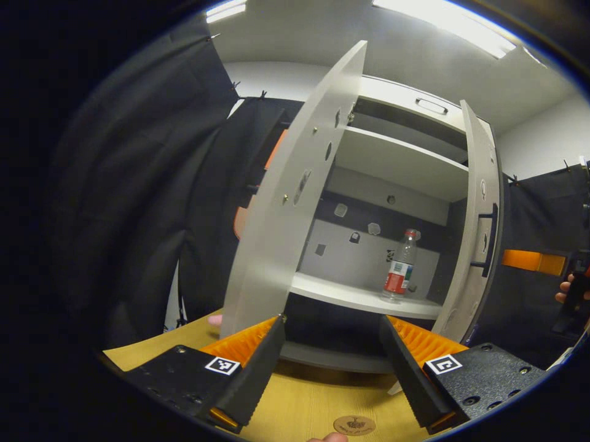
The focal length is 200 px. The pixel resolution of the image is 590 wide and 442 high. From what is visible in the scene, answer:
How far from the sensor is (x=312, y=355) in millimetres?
431

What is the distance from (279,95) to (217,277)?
4.640 feet

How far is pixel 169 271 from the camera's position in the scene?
0.796 meters

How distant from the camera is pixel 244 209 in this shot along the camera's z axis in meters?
0.982

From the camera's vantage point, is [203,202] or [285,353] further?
[203,202]

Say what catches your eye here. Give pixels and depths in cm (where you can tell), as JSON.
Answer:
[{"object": "small round brown disc", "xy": [354, 425]}, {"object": "clear plastic bottle", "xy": [401, 273]}, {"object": "long bright light panel", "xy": [451, 27]}, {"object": "yellow wooden worktop", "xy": [309, 406]}, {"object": "grey cabinet", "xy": [394, 162], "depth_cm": 49.9}]

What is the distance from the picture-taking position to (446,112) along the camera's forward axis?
38.3 cm

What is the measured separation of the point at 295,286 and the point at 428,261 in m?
0.509

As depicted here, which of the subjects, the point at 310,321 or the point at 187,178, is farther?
the point at 187,178

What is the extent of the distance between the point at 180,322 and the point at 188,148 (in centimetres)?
101.1

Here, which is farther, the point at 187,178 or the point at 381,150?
the point at 187,178

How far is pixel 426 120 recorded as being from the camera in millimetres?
416

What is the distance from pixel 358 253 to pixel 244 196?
64.7cm

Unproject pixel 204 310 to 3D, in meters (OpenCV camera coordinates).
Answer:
(-0.542, 0.562, 0.925)

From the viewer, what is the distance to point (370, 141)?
17.62 inches

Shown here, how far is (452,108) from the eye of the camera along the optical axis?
38.1 centimetres

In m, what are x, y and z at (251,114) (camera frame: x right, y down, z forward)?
(-0.312, -0.757, 1.060)

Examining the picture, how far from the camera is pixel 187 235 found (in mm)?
903
